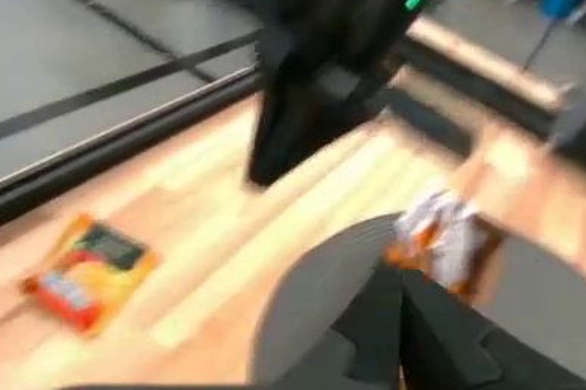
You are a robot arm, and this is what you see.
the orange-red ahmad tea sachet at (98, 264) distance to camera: 33.4 cm
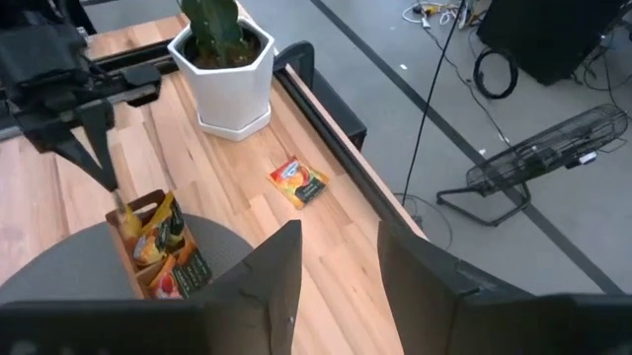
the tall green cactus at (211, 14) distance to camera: 38.6 cm
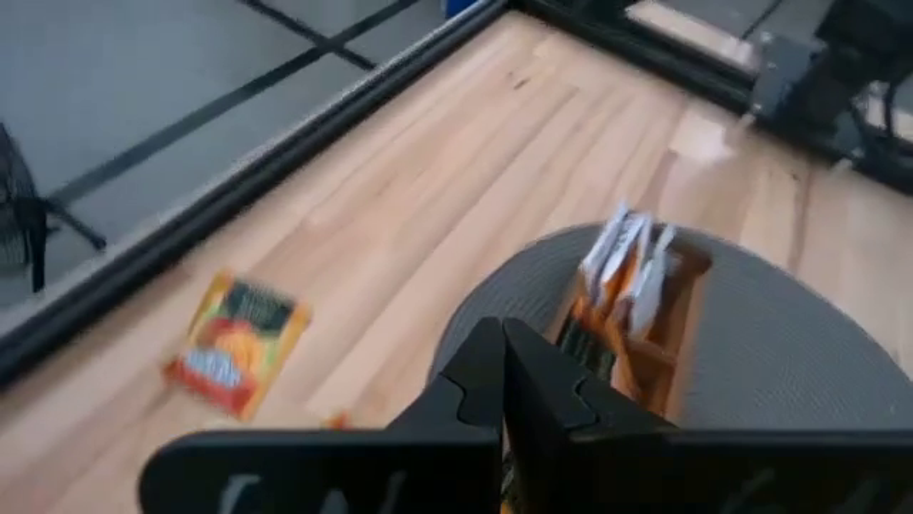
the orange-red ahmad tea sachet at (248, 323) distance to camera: 28.9 cm
